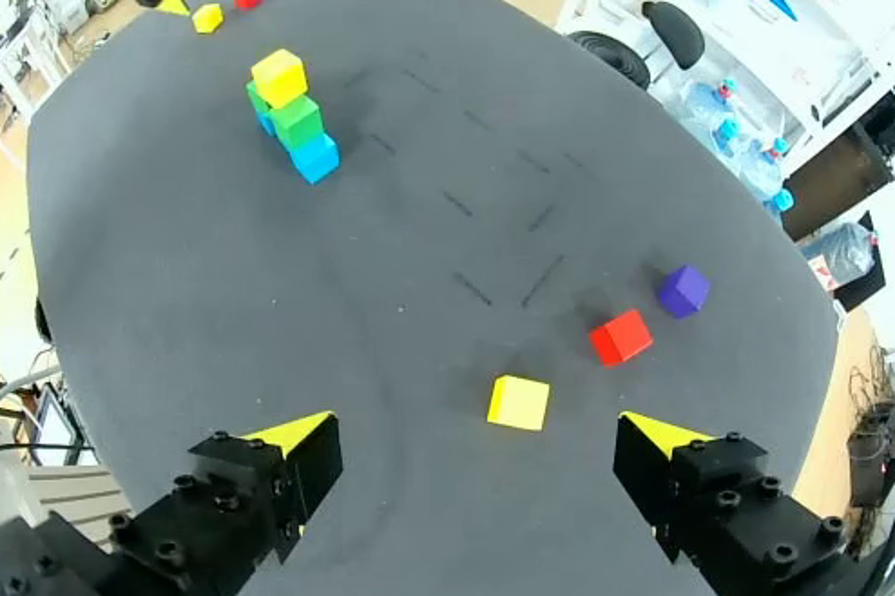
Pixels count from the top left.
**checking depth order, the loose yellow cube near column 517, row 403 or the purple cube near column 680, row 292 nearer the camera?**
the loose yellow cube

